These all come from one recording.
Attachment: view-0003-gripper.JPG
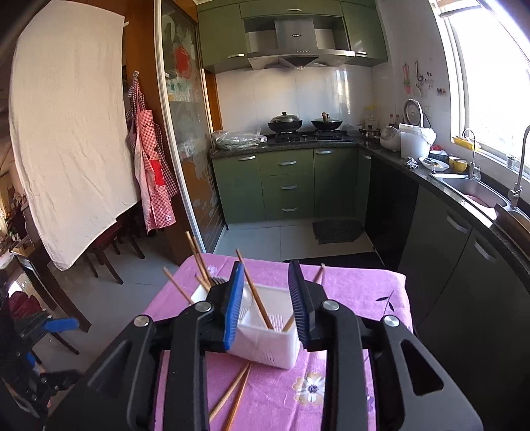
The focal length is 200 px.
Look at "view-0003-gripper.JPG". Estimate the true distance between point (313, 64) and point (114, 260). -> Point (114, 260) lies at a distance from point (313, 64) of about 3.01 m.
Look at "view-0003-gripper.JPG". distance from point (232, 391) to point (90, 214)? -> Straight-line distance, point (232, 391) to point (90, 214): 1.02 m.
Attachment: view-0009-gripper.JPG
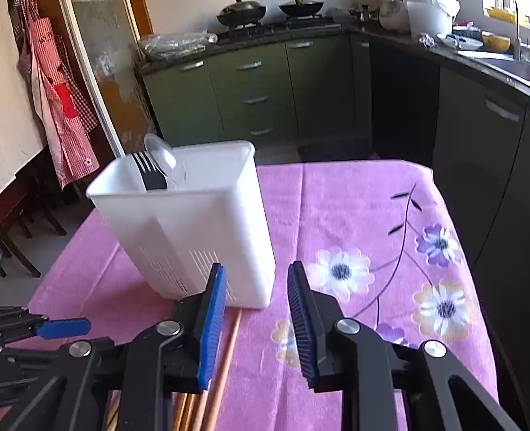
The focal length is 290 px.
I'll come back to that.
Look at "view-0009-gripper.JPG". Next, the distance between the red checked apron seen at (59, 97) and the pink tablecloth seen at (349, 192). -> A straight line from the red checked apron seen at (59, 97) to the pink tablecloth seen at (349, 192) would be 1.21 m long.
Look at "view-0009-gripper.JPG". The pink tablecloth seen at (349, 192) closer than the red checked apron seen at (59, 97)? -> yes
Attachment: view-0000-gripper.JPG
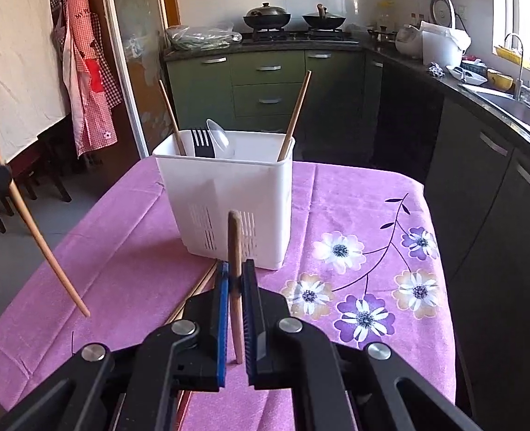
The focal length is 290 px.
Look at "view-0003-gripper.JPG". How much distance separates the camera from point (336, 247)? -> The distance between the lens and point (336, 247) is 1.64 m.
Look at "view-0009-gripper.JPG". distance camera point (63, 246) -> Relative to the camera, point (63, 246) sits at a depth of 1.60 m.
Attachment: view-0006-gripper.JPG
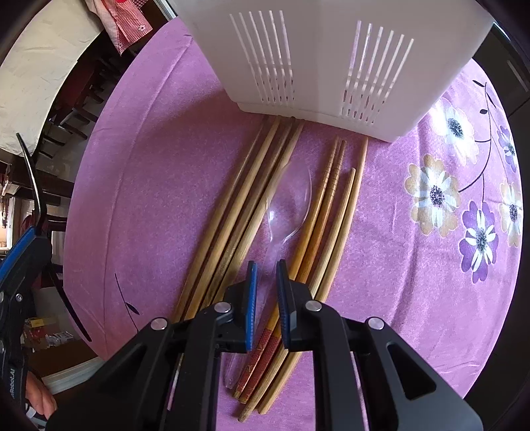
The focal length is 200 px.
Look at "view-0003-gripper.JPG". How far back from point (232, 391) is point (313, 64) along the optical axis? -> Along the optical axis, point (313, 64) is offset behind point (232, 391) by 1.39 m.
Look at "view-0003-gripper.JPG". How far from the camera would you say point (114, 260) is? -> The camera is separated from point (114, 260) by 1.80 m.
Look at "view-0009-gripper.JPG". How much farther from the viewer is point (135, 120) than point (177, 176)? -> The depth gap between point (177, 176) and the farther point (135, 120) is 1.21 m.
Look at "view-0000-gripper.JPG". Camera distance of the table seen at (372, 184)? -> Seen from the camera, the table seen at (372, 184) lies at a depth of 0.49 m.
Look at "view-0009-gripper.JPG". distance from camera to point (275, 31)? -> The camera sees point (275, 31) at a depth of 1.51 m.
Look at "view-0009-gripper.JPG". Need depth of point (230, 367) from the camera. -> Point (230, 367) has a depth from the camera of 0.25 m.
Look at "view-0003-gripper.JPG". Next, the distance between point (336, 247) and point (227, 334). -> A string stretched from point (336, 247) to point (227, 334) would measure 1.71 m.
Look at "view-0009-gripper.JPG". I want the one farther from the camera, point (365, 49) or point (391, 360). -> Checking point (365, 49) against point (391, 360), the farther from the camera turns out to be point (365, 49).
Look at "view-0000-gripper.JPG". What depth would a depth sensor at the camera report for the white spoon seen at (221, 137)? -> The white spoon seen at (221, 137) lies at roughly 0.30 m from the camera.
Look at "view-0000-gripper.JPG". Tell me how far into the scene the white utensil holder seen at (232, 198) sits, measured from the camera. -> The depth of the white utensil holder seen at (232, 198) is 0.29 m.
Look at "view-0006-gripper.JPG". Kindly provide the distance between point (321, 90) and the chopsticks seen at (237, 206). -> Taking depth into account, point (321, 90) and the chopsticks seen at (237, 206) are 0.09 m apart.
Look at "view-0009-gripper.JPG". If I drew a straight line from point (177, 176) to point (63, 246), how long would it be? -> Going straight from point (177, 176) to point (63, 246) covers 1.87 m.
